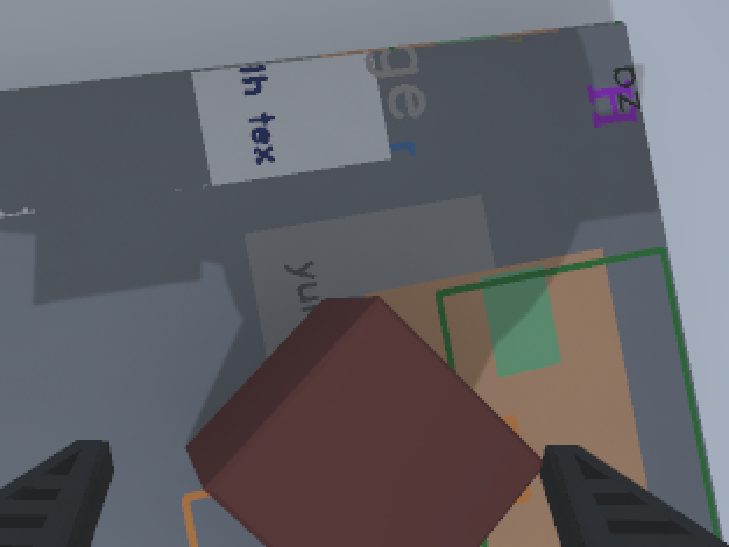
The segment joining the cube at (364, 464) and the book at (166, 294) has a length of 6 cm.
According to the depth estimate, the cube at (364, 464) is 14 cm from the camera.
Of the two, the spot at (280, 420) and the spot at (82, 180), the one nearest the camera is the spot at (280, 420).
